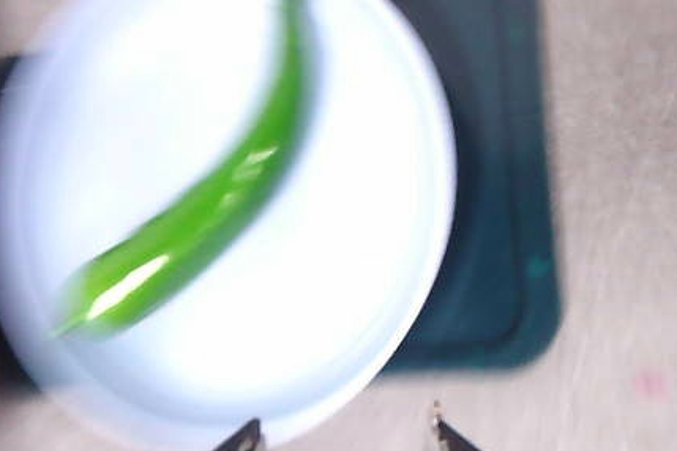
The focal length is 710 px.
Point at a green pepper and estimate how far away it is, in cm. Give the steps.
Position in the image: (198, 208)
Edges: (99, 336), (309, 48)
Size in pixels = sqrt((309 - 99)**2 + (336 - 48)**2) = 356 px
Actual size ~ 13.8 cm
Depth = focal length * actual size / size in pixels = 710 * 13.8 / 356 = 27.5 cm
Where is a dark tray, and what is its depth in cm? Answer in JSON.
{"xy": [499, 224], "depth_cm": 25.5}
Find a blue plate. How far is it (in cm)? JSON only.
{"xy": [349, 240], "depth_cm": 27.1}
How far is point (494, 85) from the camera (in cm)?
25.6
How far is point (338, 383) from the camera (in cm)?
25.6
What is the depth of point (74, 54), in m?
0.291
